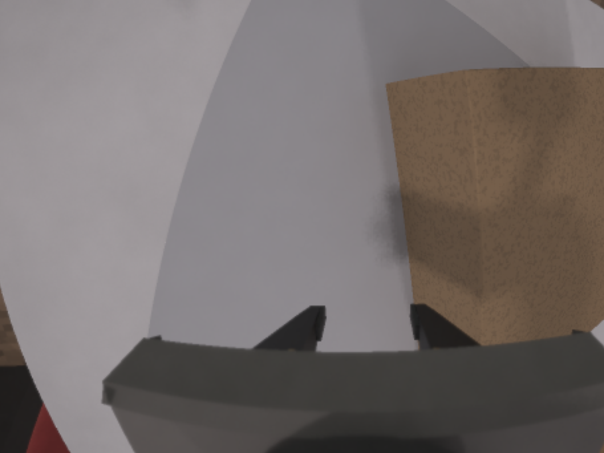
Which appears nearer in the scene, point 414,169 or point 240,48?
point 240,48

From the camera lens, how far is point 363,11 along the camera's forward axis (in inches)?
7.79

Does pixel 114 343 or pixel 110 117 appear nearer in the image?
pixel 110 117

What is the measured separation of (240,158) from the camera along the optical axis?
0.201 m

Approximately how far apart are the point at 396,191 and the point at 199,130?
129 mm

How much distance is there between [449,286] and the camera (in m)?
0.208

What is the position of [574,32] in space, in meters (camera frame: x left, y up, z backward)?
(-0.257, 0.190, -0.253)

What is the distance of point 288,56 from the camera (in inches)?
7.64

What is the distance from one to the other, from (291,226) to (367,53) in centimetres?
11.5

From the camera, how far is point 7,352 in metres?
1.007

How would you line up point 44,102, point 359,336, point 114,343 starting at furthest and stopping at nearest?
point 359,336 > point 114,343 > point 44,102

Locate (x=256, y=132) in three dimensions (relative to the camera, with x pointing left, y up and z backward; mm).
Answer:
(26, 52, -200)

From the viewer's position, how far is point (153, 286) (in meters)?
0.204

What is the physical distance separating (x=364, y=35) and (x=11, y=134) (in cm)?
21.6

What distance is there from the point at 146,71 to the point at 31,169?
85 mm

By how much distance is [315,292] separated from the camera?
23.5 cm

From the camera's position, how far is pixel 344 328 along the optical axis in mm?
249

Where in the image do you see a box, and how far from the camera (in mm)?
(521,195), 171 mm
